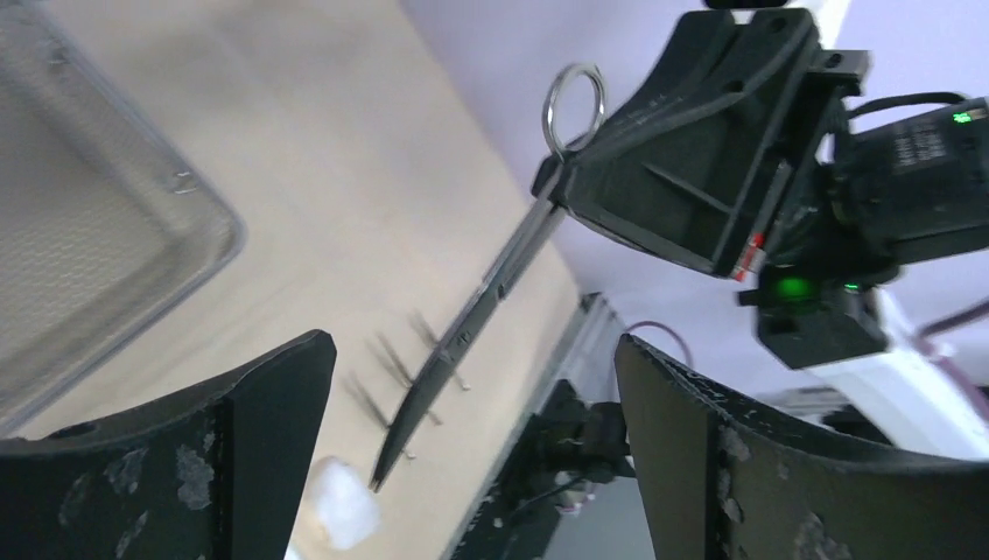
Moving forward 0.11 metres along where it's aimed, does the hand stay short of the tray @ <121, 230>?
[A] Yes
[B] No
A
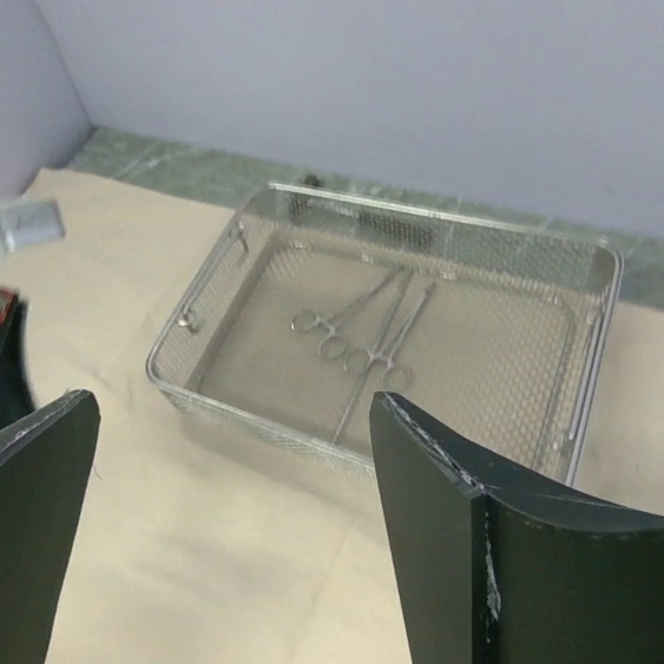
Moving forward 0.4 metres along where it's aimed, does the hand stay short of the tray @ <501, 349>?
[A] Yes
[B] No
B
